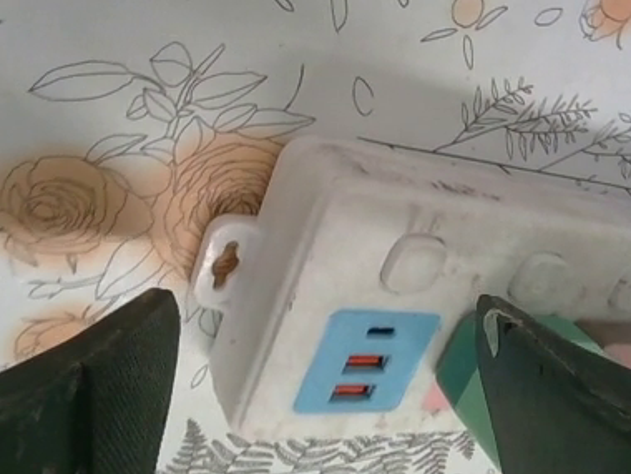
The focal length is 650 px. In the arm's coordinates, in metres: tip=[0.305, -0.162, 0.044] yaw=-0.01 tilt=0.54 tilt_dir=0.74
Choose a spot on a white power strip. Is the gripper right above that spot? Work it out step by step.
White power strip: at (376, 230)
Where the gripper would land: (319, 299)
Gap right in the image ≈ 0.014 m
Gap up in the image ≈ 0.015 m
Image right, in the arm's axes = (cos(yaw), sin(yaw)) = (cos(-0.01), sin(-0.01)) = (1.000, -0.010)
Image up, in the arm's axes = (-sin(yaw), cos(yaw)) = (0.010, 1.000)
Move = gap right × image right + gap up × image up = 0.014 × (1.000, -0.010) + 0.015 × (0.010, 1.000) = (0.014, 0.015) m
New position = tip + move = (0.305, -0.162) + (0.014, 0.015) = (0.319, -0.147) m
Length of the move = √(0.014² + 0.015²) = 0.021 m
Lined up (within 0.02 m)? 0.021 ≥ 0.02, so no
